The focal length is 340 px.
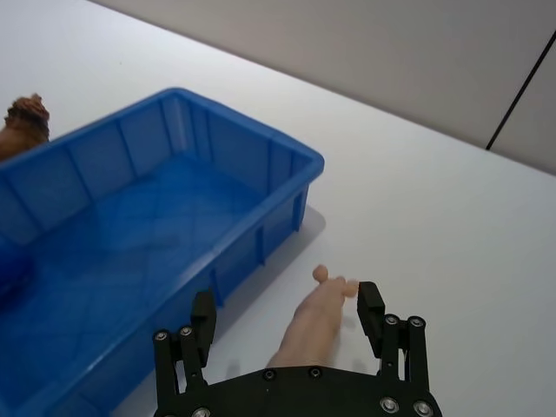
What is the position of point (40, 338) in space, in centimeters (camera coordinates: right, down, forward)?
(-15.7, 8.6, 22.6)

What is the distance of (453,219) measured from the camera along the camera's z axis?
1.059 feet

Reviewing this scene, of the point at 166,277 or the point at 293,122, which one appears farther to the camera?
the point at 293,122

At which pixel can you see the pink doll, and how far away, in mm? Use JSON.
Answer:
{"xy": [317, 320], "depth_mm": 199}

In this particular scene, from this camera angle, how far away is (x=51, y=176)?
266 millimetres

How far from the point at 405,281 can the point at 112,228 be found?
24.8cm

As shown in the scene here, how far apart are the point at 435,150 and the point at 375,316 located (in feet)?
0.997

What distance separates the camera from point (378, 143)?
1.320 feet

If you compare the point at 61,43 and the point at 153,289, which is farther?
the point at 61,43

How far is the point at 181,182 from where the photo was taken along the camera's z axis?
336 mm

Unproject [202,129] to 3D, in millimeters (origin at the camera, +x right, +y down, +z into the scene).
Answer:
(-71, -77, 329)

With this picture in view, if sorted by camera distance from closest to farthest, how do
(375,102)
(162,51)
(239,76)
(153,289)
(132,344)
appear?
(132,344) → (153,289) → (375,102) → (239,76) → (162,51)

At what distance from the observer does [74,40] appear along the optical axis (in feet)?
1.856

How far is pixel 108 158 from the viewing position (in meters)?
0.299

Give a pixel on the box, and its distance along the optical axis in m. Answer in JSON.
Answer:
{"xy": [165, 208], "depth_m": 0.312}

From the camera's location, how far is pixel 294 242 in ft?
0.974

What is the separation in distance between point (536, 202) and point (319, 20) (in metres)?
0.334

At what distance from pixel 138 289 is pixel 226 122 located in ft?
0.514

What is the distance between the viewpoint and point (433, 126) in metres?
0.435
